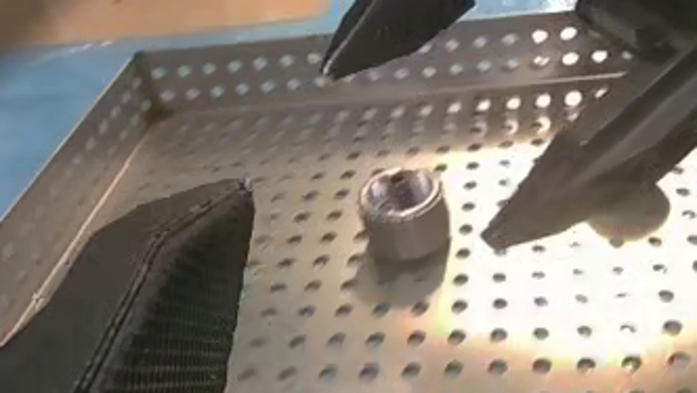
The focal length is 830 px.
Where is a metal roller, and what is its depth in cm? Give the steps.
Location: (404, 213)
Edges: (396, 168), (412, 264)
Span in pixels = sqrt((412 - 396)^2 + (264 - 168)^2) = 97 px
Actual span: about 3.8 cm
Depth = focal length * actual span / span in pixels = 830 * 3.8 / 97 = 32.5 cm
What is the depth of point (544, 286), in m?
0.301
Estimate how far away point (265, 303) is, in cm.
31.7
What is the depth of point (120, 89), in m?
0.420
